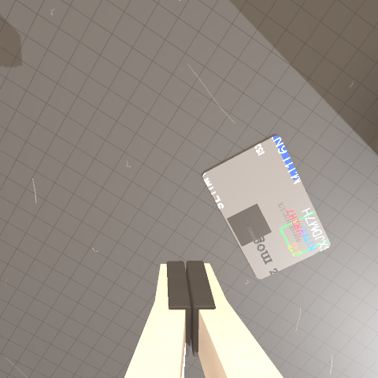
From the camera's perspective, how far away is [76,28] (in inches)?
8.25

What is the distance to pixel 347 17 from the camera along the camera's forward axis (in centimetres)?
21.6

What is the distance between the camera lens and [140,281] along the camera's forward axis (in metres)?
0.26

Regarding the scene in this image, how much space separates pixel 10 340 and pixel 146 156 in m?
0.17

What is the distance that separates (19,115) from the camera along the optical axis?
8.70 inches

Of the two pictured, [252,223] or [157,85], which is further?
[252,223]

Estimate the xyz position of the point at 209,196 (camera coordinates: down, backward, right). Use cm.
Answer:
(0.5, -24.1, 1.3)

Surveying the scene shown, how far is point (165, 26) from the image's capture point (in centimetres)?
21.2

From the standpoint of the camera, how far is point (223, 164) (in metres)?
0.23

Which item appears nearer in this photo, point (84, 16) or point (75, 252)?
point (84, 16)

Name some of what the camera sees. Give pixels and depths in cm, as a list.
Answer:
- card (267, 207): 24.4 cm

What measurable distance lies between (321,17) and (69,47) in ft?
0.48

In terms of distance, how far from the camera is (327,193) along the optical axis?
0.801 ft

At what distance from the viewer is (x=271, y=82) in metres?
0.22

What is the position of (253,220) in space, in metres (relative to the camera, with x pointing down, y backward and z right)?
(0.021, -0.246, 0.042)

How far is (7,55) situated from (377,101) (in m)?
0.22

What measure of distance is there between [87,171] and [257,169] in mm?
109
